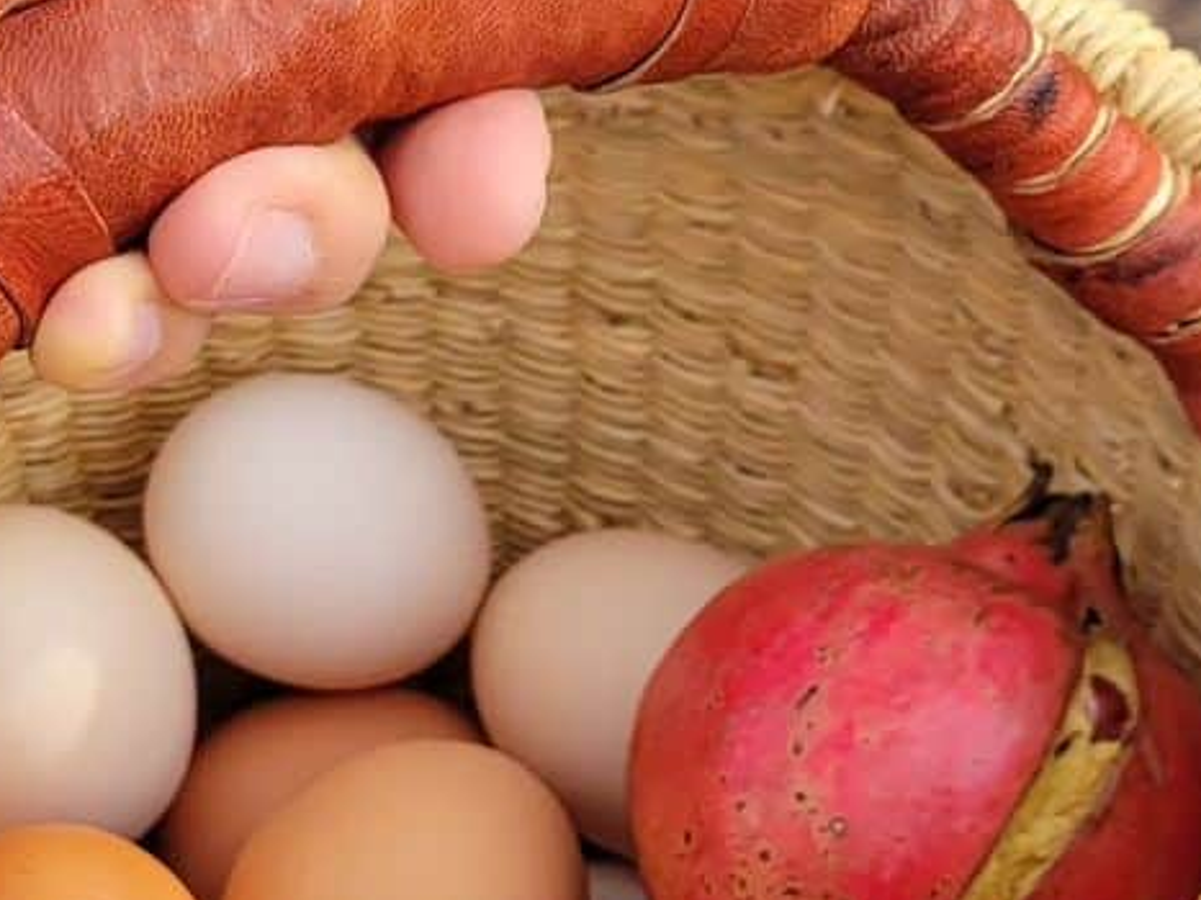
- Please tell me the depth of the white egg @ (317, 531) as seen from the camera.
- 0.632 m
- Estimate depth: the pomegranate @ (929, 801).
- 0.556 m
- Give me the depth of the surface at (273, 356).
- 0.669 m
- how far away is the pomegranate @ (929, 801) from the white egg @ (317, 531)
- 0.111 m
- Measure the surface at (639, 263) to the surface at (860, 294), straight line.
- 0.034 m
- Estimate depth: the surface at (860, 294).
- 0.639 m
